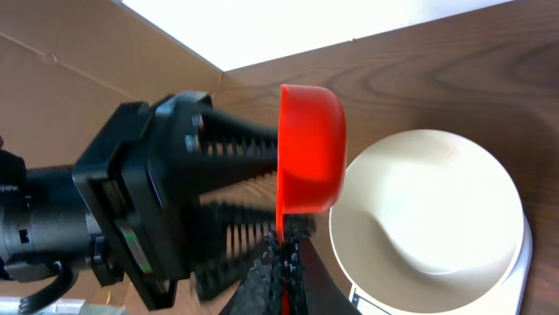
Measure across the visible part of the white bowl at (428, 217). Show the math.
Actual size ≈ 16.4 cm
Opposite edges: (330, 221), (523, 221)
Size in pixels = 523 − 330 = 193 px
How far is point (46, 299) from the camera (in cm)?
12.9
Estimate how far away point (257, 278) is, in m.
0.070
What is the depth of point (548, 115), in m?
0.292
